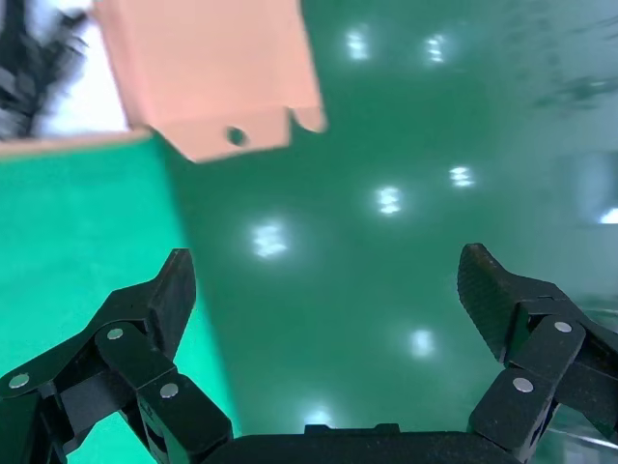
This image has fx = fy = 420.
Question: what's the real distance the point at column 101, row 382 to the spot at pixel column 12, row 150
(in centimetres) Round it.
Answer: 39 cm

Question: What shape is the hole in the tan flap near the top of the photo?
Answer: Round

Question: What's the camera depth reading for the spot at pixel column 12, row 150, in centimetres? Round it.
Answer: 39 cm

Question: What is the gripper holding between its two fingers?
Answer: The gripper isn't holding anything.

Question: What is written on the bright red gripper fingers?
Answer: The gripper fingers are black, not red.

